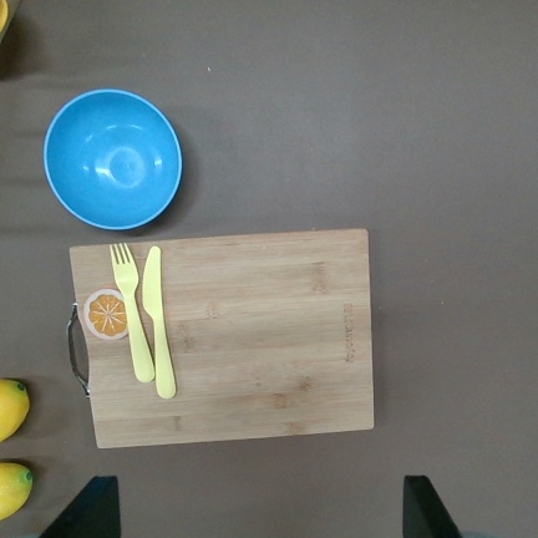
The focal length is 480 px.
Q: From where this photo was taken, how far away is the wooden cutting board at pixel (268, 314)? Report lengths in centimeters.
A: 54.4 cm
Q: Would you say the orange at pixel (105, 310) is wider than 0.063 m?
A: No
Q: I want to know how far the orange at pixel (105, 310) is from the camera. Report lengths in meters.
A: 0.534 m
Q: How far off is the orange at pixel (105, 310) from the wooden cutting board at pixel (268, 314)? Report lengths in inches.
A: 7.1 in
